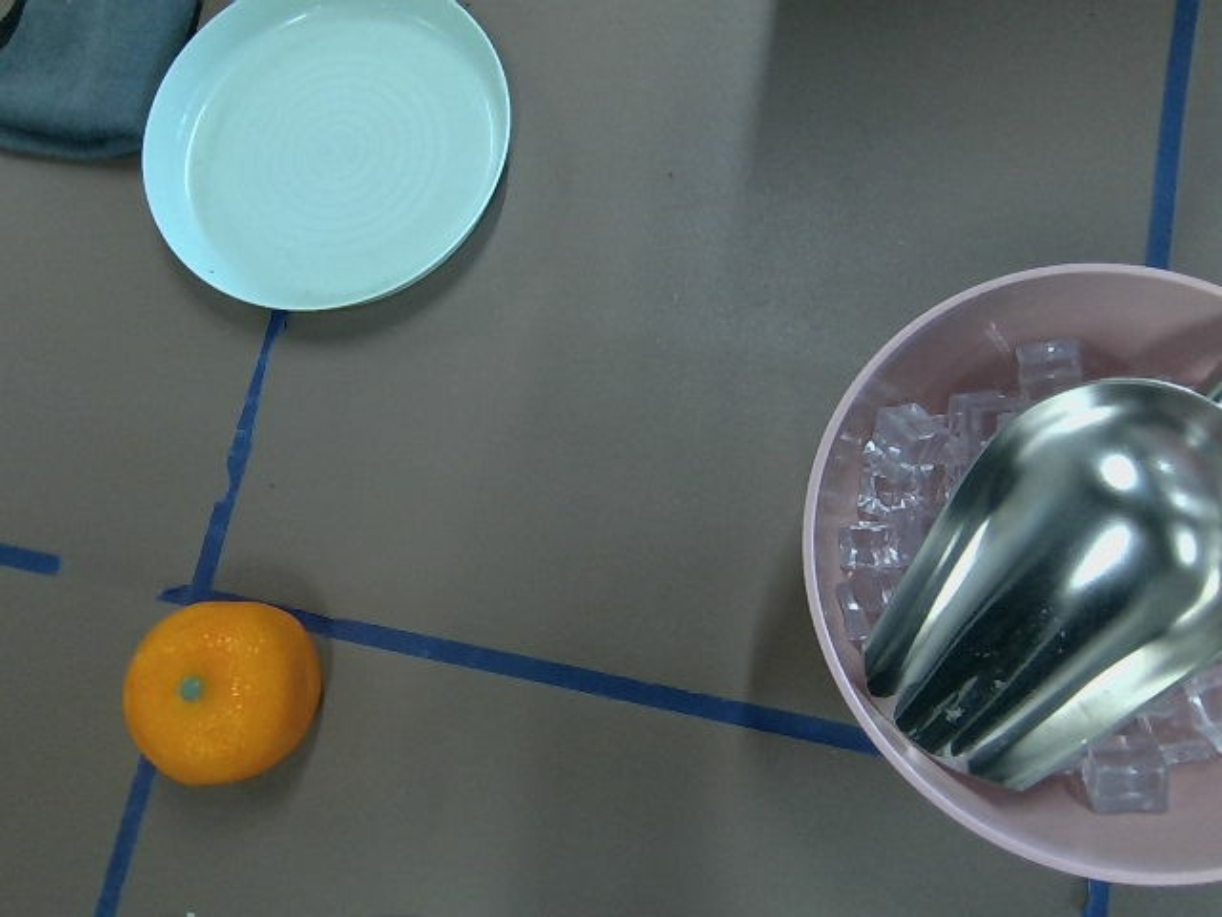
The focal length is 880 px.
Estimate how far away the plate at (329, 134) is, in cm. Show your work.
Real size ~ 18.3 cm
Edges: (144, 155), (505, 155)
Size in pixels = 505 - 144 = 361 px
Distance = focal length * real size / size in pixels = 880 * 18.3 / 361 = 44.6 cm
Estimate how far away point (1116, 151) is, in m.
0.41
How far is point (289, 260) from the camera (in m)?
0.44
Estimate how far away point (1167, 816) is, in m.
0.30
